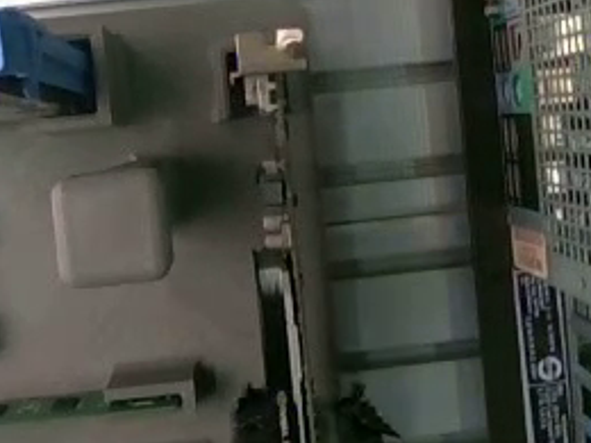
Q1. Compare the depth of the surface at column 92, row 362 and the gpu at column 287, row 330. Which is farther?
A1. The surface at column 92, row 362.

Q2. Which is nearer to us in this shot, the surface at column 282, row 164 or the surface at column 398, row 119?
A2. The surface at column 282, row 164.

Q3. How far is the surface at column 437, row 21 from where the picture was taken in mm? No need to be exact.
A3. Approx. 374 mm.

Q4. Could you figure out which of the surface at column 117, row 203 and the surface at column 132, row 126 is farther away?
A4. The surface at column 132, row 126.

